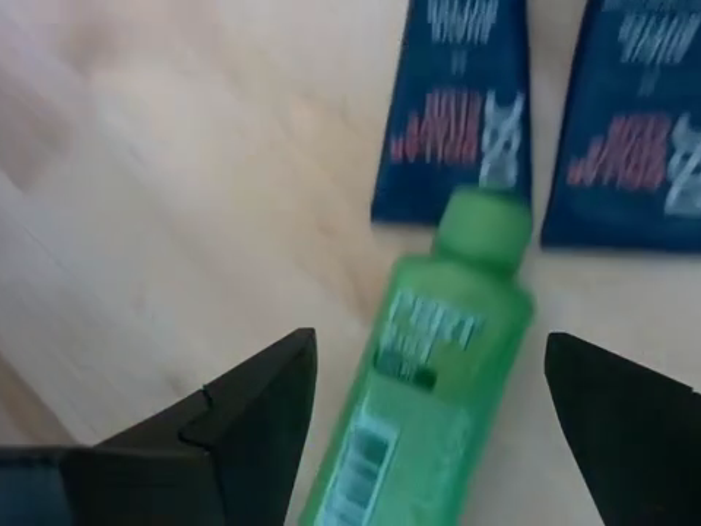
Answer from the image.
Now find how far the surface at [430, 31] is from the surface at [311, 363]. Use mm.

About 95 millimetres.

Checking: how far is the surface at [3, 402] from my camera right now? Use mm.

Roughly 174 millimetres from the viewpoint.

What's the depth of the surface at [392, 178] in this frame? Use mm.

137 millimetres, roughly.

